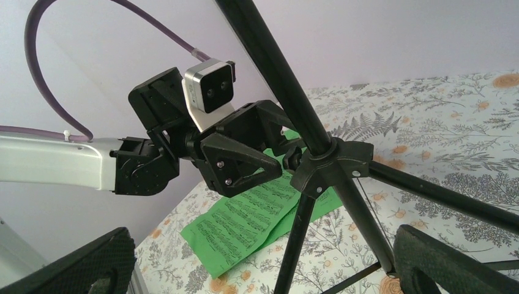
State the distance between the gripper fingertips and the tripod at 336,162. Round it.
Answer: The tripod at 336,162 is 12 cm away.
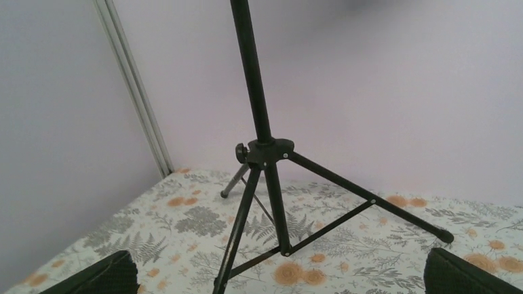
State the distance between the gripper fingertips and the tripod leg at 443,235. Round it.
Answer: The tripod leg at 443,235 is 45 cm away.
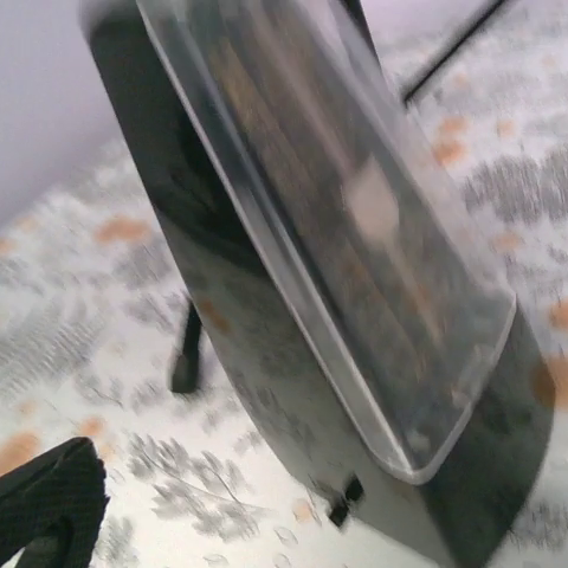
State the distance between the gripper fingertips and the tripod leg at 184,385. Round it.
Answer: The tripod leg at 184,385 is 22 cm away.
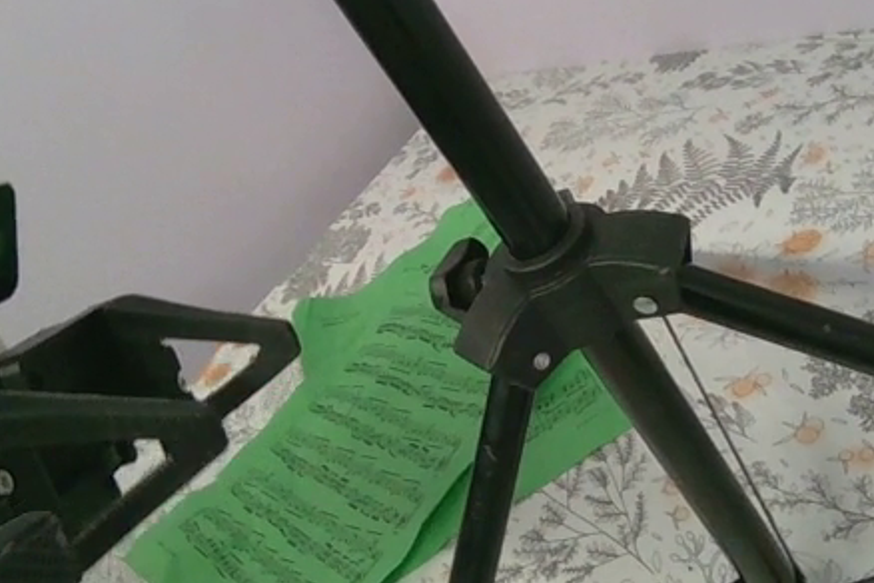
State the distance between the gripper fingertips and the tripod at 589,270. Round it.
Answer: The tripod at 589,270 is 13 cm away.
